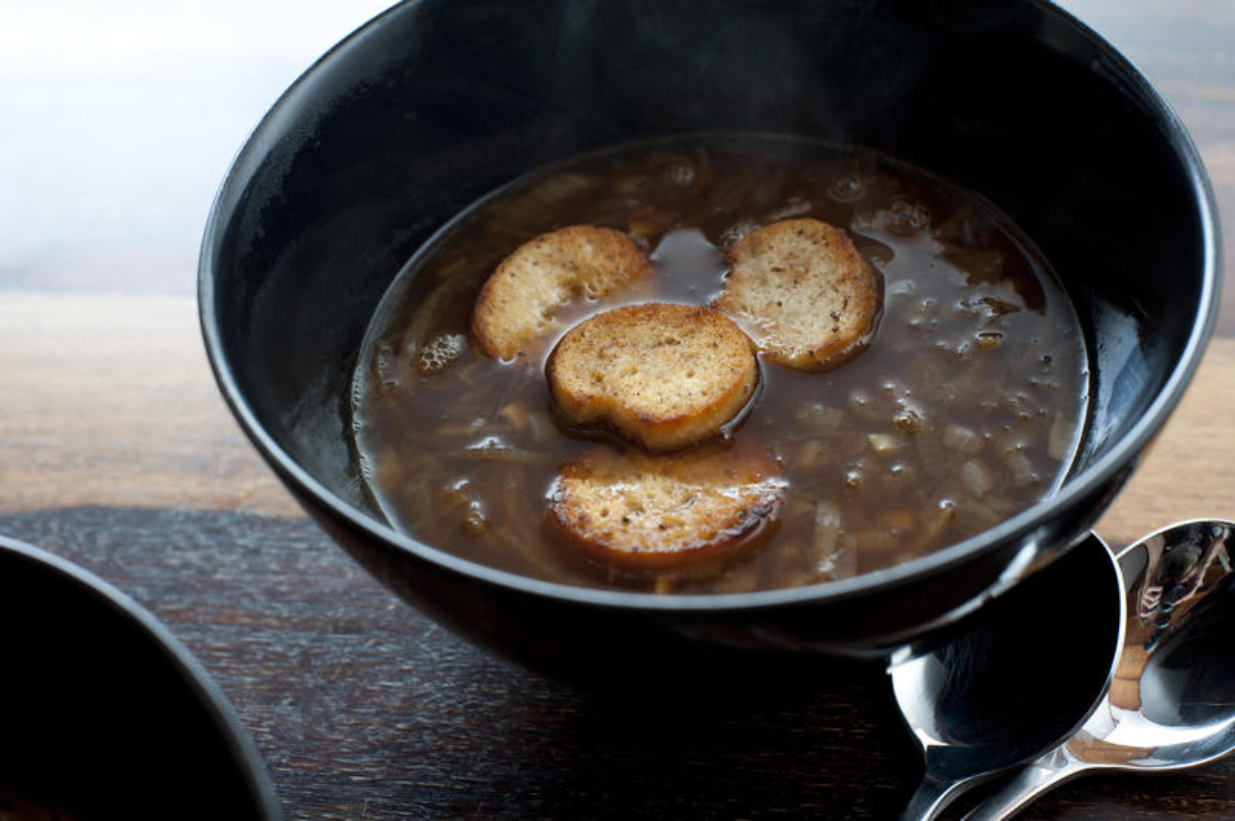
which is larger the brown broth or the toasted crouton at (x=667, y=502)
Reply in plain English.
The brown broth is bigger.
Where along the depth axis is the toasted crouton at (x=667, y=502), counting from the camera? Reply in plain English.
Roughly 12.5 inches.
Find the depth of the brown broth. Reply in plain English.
The camera is 12.9 inches from the brown broth.
